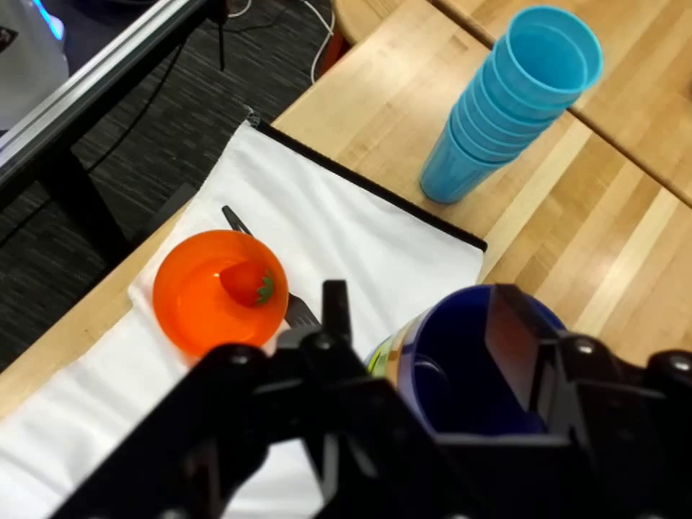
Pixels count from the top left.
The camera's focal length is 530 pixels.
Prompt: I'd like to know the distance between point (x=504, y=365) and the orange bowl near (x=192, y=310).
1) 385 mm 2) 595 mm 3) 922 mm
Response: 1

Prompt: is point (x=107, y=125) nearer to camera compared to point (x=184, y=326)
1) Yes 2) No
Response: 2

Prompt: Would you say point (x=504, y=365) sits under 200 mm away from the camera?
1) Yes 2) No
Response: 1

Prompt: How far back from the lens is the orange bowl near (x=192, y=310)?
1) 492 mm 2) 244 mm
Response: 1

